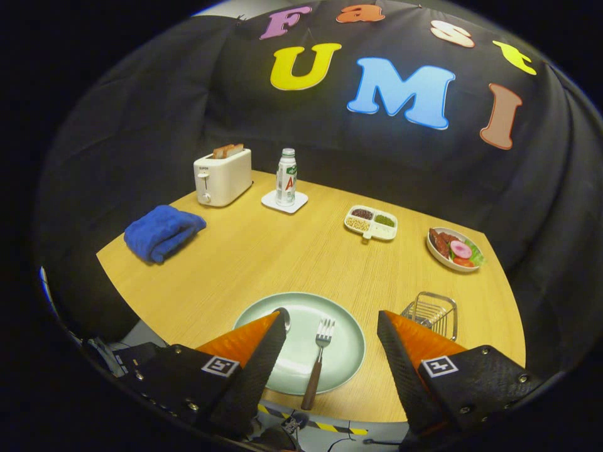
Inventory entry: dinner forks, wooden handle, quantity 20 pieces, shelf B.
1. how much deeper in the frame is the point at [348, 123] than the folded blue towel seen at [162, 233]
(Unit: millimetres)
221
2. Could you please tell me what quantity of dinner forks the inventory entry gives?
The entry gives a quantity of 20 pieces.
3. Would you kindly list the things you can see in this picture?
I can see a table, a toaster with bread, a blue towel, a bottle on a small white coaster, a divided tray of food, a bowl of food, a metal wire holder, a green plate, a fork, colourful letters on a dark cloth, and two gripper fingers.
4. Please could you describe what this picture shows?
A fisheye view shows a gripper with orange-tipped fingers over a wooden table set with a plate, a fork, food and a few household items, in front of a dark cloth with colourful letters spelling "Fast UMI".
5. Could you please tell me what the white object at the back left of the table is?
It is a white toaster with bread sticking out of the top.
